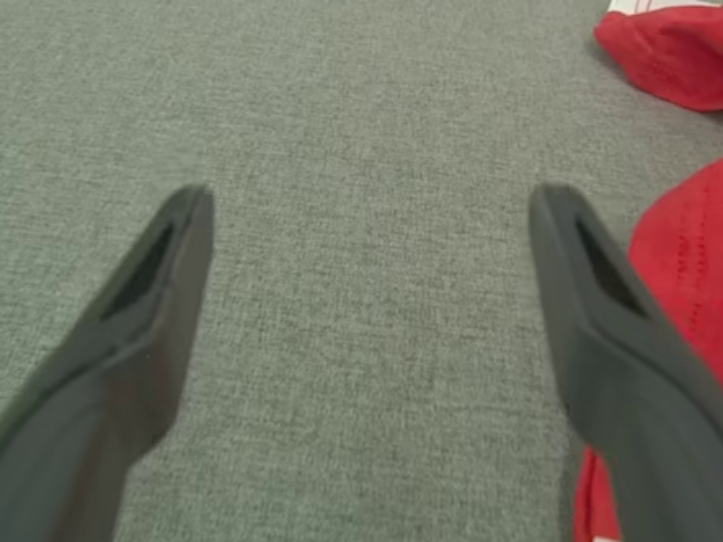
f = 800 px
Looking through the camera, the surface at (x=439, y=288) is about 21.6 centimeters away.
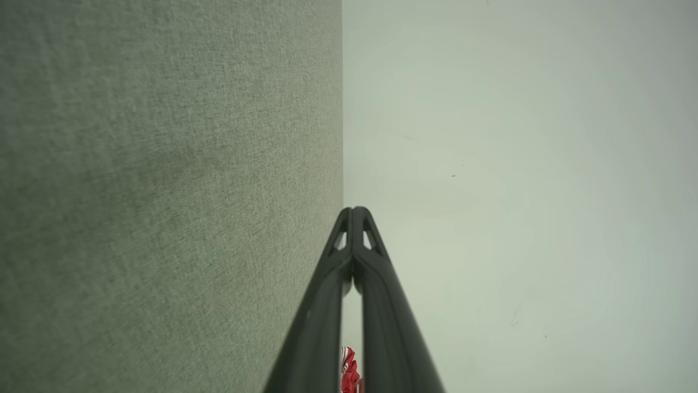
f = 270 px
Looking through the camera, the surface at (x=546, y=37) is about 37.4 centimeters away.
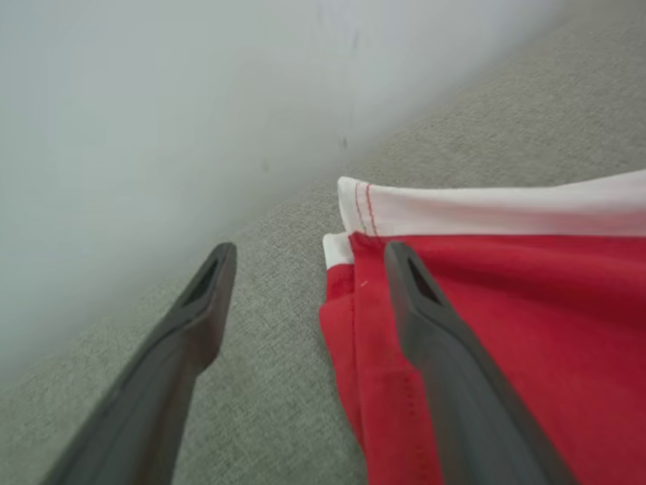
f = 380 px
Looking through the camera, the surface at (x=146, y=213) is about 27.2 centimeters away.
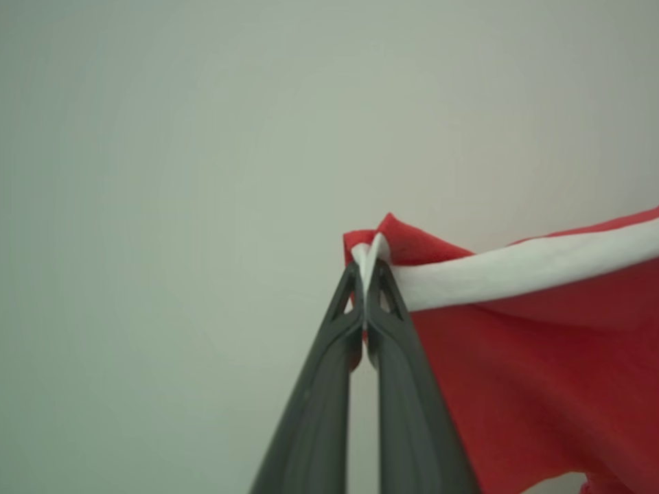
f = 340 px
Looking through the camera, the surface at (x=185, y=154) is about 37.0 centimeters away.
